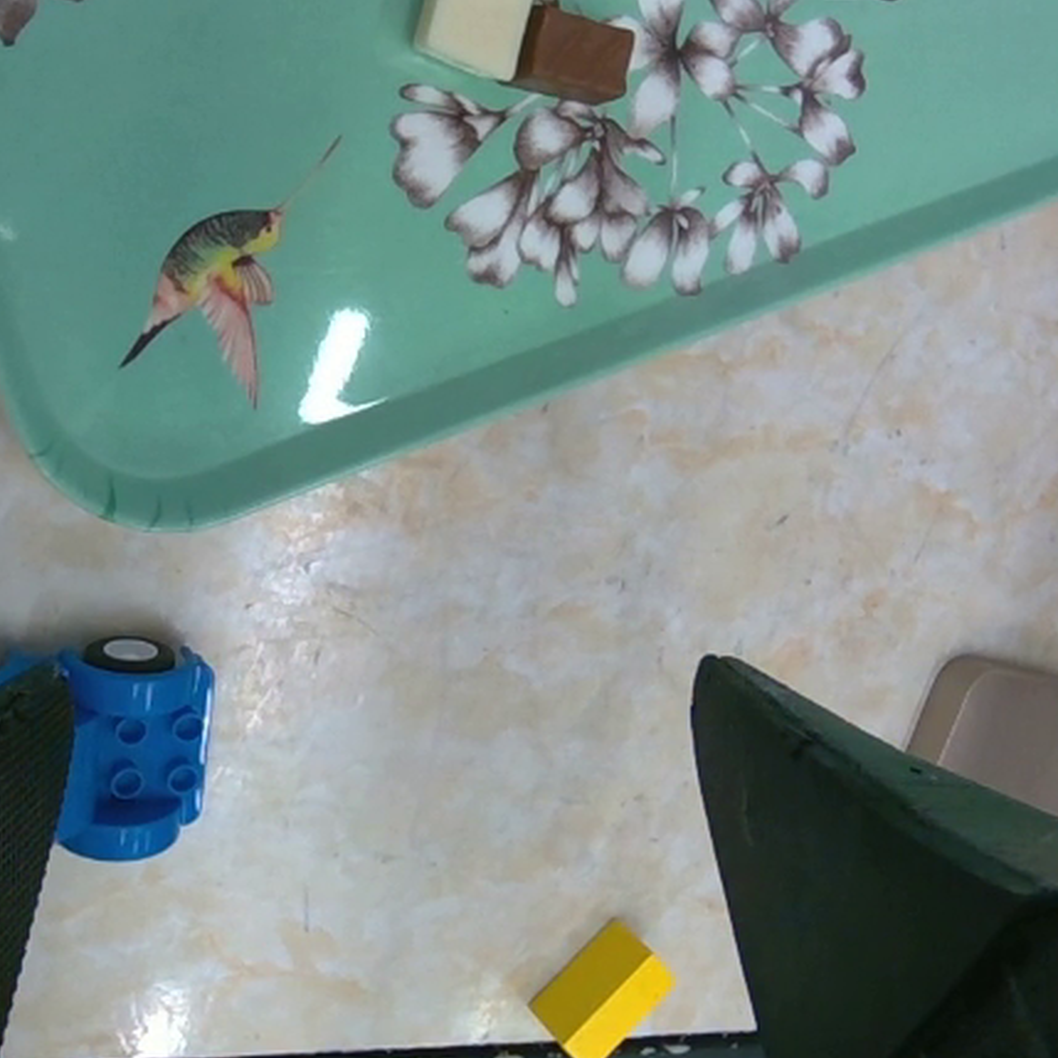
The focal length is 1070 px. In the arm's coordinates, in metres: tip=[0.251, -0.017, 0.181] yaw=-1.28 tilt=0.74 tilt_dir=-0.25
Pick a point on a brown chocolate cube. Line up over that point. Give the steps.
Brown chocolate cube: pixel (578, 53)
Where the gripper would land: (132, 487)
Offset right in the image: about 0.125 m
Offset up in the image: about 0.116 m
Image right, in the arm's axes = (cos(yaw), sin(yaw)) = (cos(-1.28), sin(-1.28)) = (0.287, -0.958)
Image up, in the arm's axes = (-sin(yaw), cos(yaw)) = (0.958, 0.287)
Move = offset right * image right + offset up * image up = 0.125 * (0.287, -0.958) + 0.116 * (0.958, 0.287) = (0.147, -0.086) m
Goal = tip + move = (0.251, -0.017) + (0.147, -0.086) = (0.398, -0.103) m
Length of the move = sqrt(0.147^2 + (-0.086)^2) = 0.170 m
Lined up before moving (within 0.02 m)? 0.170 >= 0.02, so no
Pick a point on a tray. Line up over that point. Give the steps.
Tray: pixel (898, 109)
Where the gripper would land: (132, 487)
Offset right in the image: about 0.273 m
Offset up in the image: about 0.113 m
Image right, in the arm's axes = (cos(yaw), sin(yaw)) = (cos(-1.28), sin(-1.28)) = (0.287, -0.958)
Image up, in the arm's axes = (-sin(yaw), cos(yaw)) = (0.958, 0.287)
Move = offset right * image right + offset up * image up = 0.273 * (0.287, -0.958) + 0.113 * (0.958, 0.287) = (0.187, -0.229) m
Goal = tip + move = (0.251, -0.017) + (0.187, -0.229) = (0.438, -0.246) m
Length of the move = sqrt(0.187^2 + (-0.229)^2) = 0.296 m
Lined up before moving (within 0.02 m)? 0.296 >= 0.02, so no
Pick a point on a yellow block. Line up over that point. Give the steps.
Yellow block: pixel (607, 990)
Where the gripper would land: (132, 487)
Offset right in the image: about 0.172 m
Offset up in the image: about -0.212 m
Image right, in the arm's axes = (cos(yaw), sin(yaw)) = (cos(-1.28), sin(-1.28)) = (0.287, -0.958)
Image up, in the arm's axes = (-sin(yaw), cos(yaw)) = (0.958, 0.287)
Move = offset right * image right + offset up * image up = 0.172 * (0.287, -0.958) + (-0.212) * (0.958, 0.287) = (-0.154, -0.226) m
Goal = tip + move = (0.251, -0.017) + (-0.154, -0.226) = (0.097, -0.243) m
Length of the move = sqrt((-0.154)^2 + (-0.226)^2) = 0.273 m
Lined up before moving (within 0.02 m)? 0.273 >= 0.02, so no
